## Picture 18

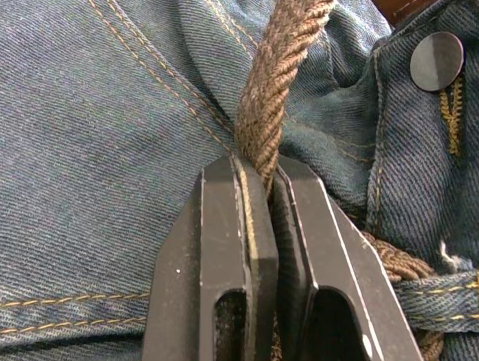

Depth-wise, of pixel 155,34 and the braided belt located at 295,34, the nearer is the braided belt located at 295,34.
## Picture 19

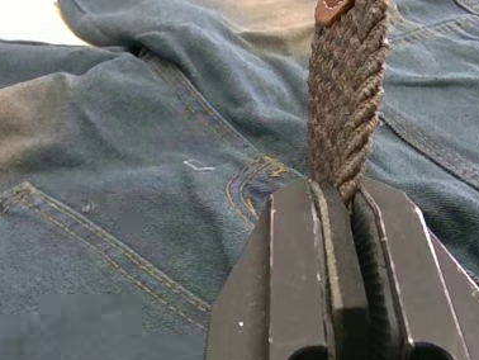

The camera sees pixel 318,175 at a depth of 9cm.
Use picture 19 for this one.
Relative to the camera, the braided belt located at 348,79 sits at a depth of 9cm.
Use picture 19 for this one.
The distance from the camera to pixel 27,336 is 19cm.
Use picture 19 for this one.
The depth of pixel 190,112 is 29cm.
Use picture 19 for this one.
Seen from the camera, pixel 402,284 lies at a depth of 6cm.
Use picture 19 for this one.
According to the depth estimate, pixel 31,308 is 20cm from the camera.
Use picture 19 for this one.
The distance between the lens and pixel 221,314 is 6cm.
